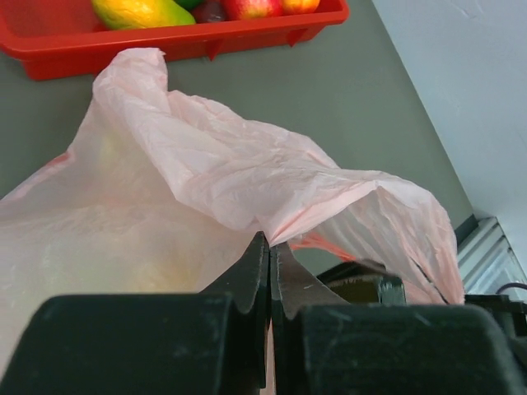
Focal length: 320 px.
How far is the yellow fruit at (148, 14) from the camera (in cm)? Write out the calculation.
Actual size ≈ 10.0 cm
Endpoints: (97, 14), (191, 14)
Size in the image = 191 − 97 = 94 px
Distance from the camera = focal length × actual size ÷ size in the image = 320 × 10.0 ÷ 94 = 34.0 cm
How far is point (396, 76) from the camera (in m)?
0.630
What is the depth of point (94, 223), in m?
0.295
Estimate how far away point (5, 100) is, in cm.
30.9
